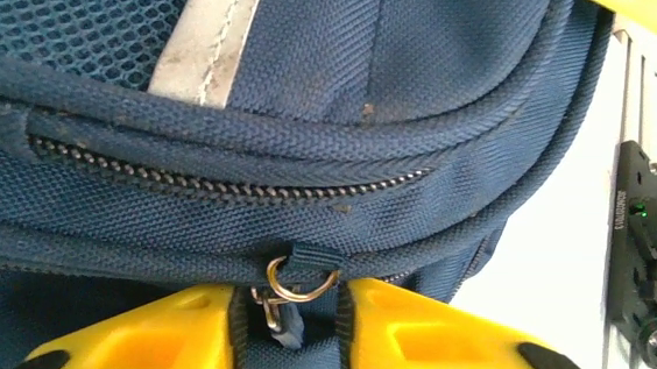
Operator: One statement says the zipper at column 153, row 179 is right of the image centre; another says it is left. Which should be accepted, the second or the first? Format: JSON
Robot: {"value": "the second"}
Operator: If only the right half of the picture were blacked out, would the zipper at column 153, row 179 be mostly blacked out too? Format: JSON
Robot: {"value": "no"}
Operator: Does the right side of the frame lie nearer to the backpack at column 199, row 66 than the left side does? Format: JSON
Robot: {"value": "no"}
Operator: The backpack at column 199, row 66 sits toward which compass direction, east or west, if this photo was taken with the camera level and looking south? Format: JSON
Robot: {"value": "east"}
